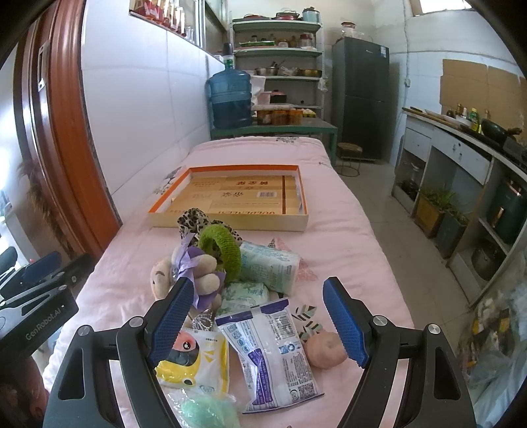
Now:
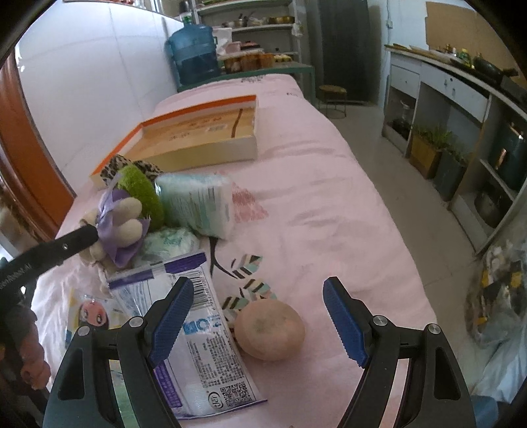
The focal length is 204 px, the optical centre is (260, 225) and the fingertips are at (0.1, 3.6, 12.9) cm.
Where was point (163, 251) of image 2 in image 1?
[248, 298]
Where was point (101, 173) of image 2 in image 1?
[178, 219]
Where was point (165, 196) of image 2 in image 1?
[248, 263]
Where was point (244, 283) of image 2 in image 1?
[305, 324]
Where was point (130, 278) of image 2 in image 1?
[234, 316]
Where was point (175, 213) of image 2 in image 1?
[253, 274]
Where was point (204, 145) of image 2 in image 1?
[264, 215]
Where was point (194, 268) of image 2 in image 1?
[281, 310]
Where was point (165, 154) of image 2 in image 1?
[230, 214]
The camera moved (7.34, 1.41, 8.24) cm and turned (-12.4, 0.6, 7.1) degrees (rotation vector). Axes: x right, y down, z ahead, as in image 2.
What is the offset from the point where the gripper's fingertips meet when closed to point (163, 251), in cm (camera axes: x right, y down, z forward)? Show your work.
Match in image 1: (248, 298)
Lens distortion: too large to triangulate
Depth by eye ≈ 15.4 cm
Right of the camera ≈ -8.0 cm
Down from the camera ≈ 2.2 cm
Offset = (right, down, depth) − fingertips = (-8.0, 2.2, 15.4) − (0.1, 3.6, 12.9) = (-8.1, -1.4, 2.5) cm
Would closing now pinch that exact spot? no
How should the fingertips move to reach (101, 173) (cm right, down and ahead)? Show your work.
Match in image 1: (178, 219)
Lens distortion: too large to triangulate
Depth by eye ≈ 19.5 cm
Right of the camera ≈ -20.2 cm
Down from the camera ≈ -6.6 cm
Offset = (right, down, depth) − fingertips = (-20.2, -6.6, 19.5) − (0.1, 3.6, 12.9) = (-20.3, -10.2, 6.6) cm
Would closing now pinch that exact spot? no
